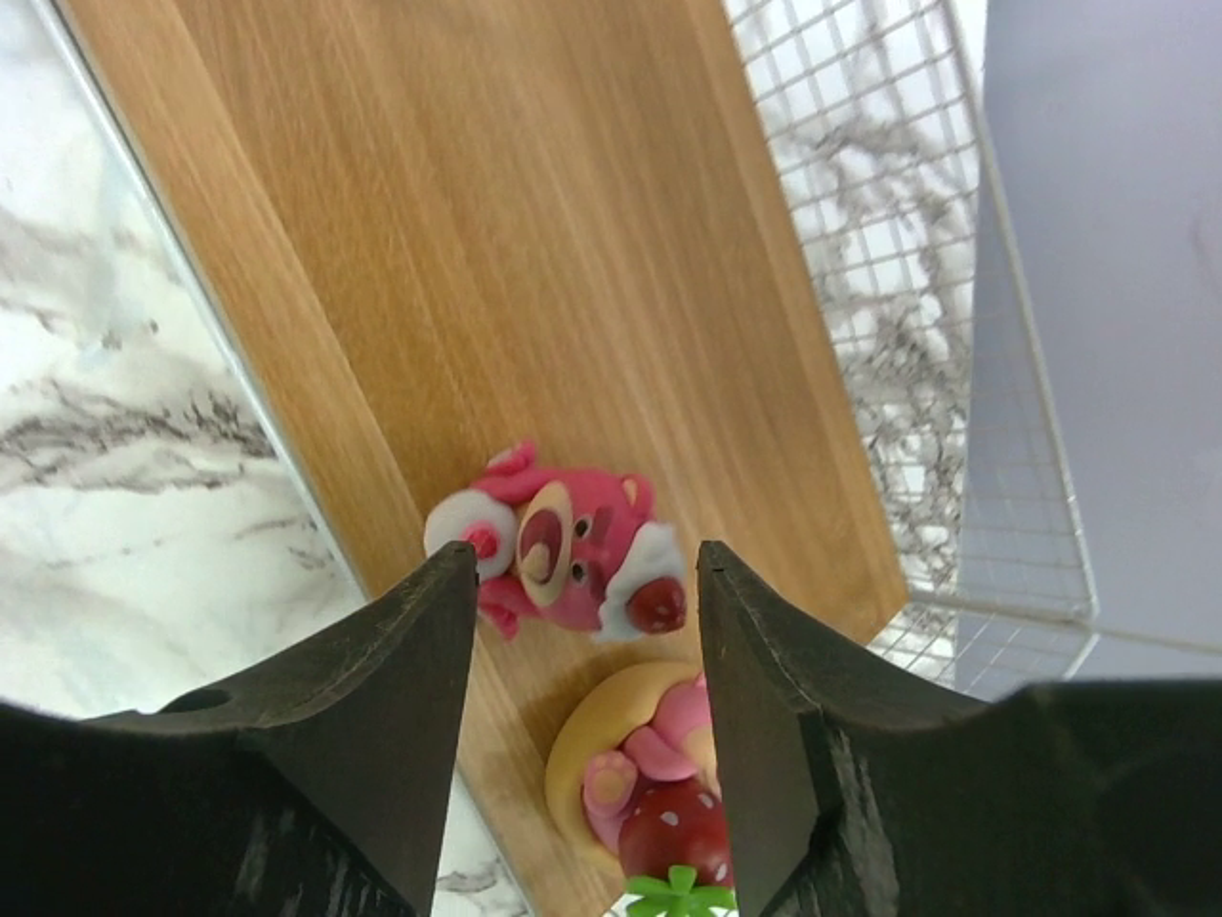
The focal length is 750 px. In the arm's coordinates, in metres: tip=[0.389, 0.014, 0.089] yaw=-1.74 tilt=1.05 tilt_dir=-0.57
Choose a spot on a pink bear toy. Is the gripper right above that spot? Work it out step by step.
Pink bear toy: pixel (564, 554)
Spot straight below the gripper: (547, 557)
Offset right in the picture ≈ 0.003 m
Offset up in the picture ≈ 0.001 m
Picture right, in the arm's axes = (cos(yaw), sin(yaw)) = (cos(-1.74), sin(-1.74)) = (-0.168, -0.986)
Picture up, in the arm's axes = (-sin(yaw), cos(yaw)) = (0.986, -0.168)
Move = offset right * picture right + offset up * picture up = 0.003 * (-0.168, -0.986) + 0.001 * (0.986, -0.168) = (0.000, -0.003) m
Target = tip + move = (0.389, 0.014) + (0.000, -0.003) = (0.389, 0.011) m
Distance to move = sqrt(0.000^2 + (-0.003)^2) = 0.003 m
Lined up (within 0.02 m)? 0.003 < 0.02, so yes
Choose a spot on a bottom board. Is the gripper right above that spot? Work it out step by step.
Bottom board: pixel (480, 230)
Spot straight below the gripper: (547, 557)
Offset right in the picture ≈ 0.003 m
Offset up in the picture ≈ 0.086 m
Picture right, in the arm's axes = (cos(yaw), sin(yaw)) = (cos(-1.74), sin(-1.74)) = (-0.168, -0.986)
Picture up, in the arm's axes = (-sin(yaw), cos(yaw)) = (0.986, -0.168)
Move = offset right * picture right + offset up * picture up = 0.003 * (-0.168, -0.986) + 0.086 * (0.986, -0.168) = (0.084, -0.017) m
Target = tip + move = (0.389, 0.014) + (0.084, -0.017) = (0.473, -0.003) m
Distance to move = sqrt(0.084^2 + (-0.017)^2) = 0.086 m
Lined up (within 0.02 m)? 0.086 >= 0.02, so no
